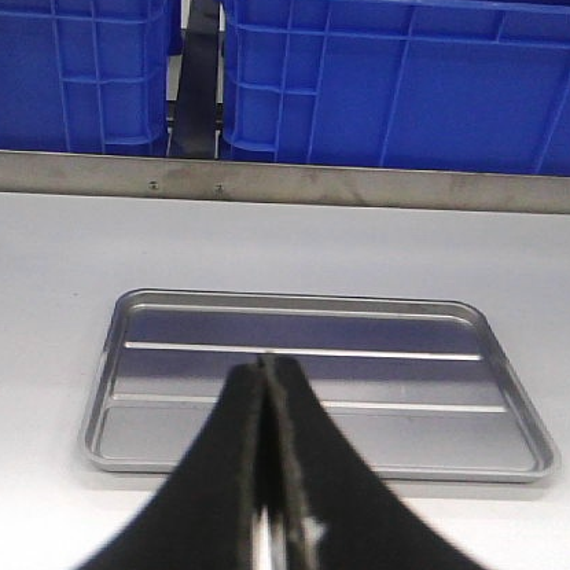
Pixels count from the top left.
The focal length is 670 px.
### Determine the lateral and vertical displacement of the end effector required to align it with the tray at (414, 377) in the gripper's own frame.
0.088 m right and 0.148 m down

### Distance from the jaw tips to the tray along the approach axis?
0.240 m

